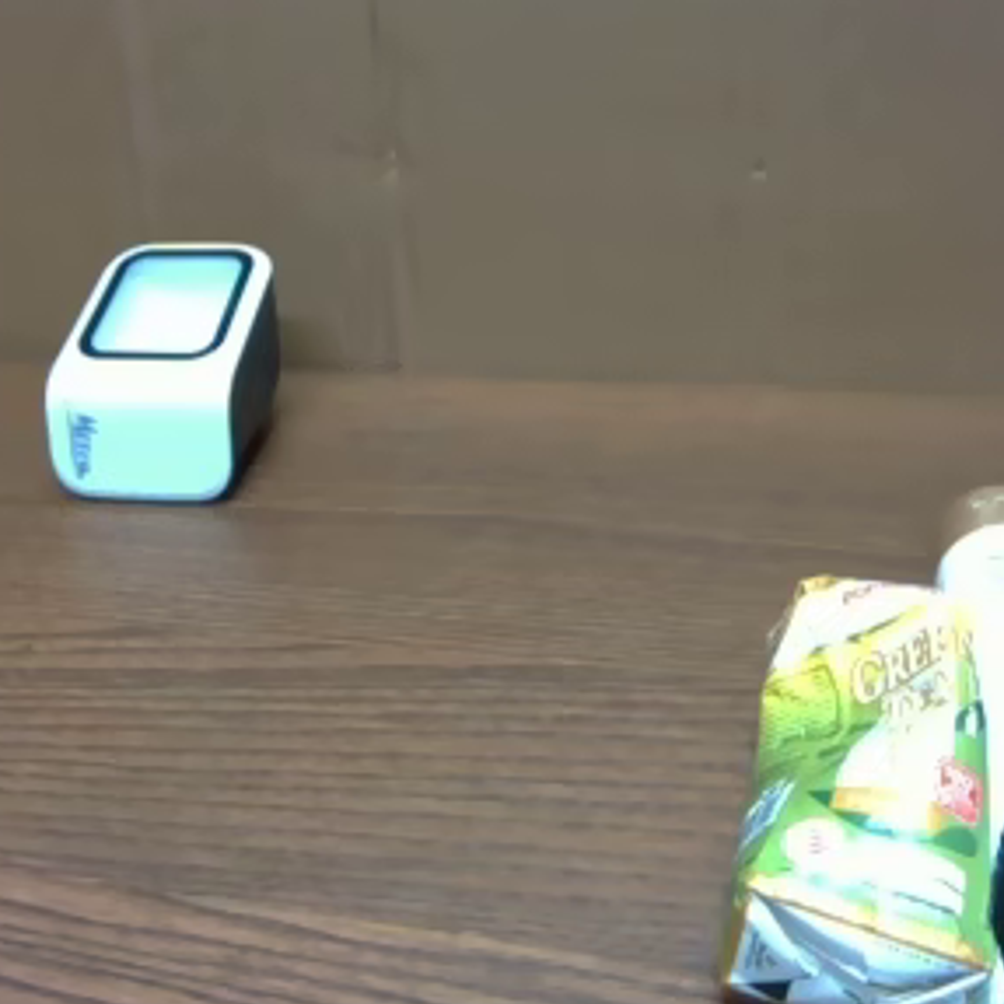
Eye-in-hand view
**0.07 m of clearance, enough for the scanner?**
no

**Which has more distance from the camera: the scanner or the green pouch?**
the scanner

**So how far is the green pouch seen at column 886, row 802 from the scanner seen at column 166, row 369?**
0.355 m

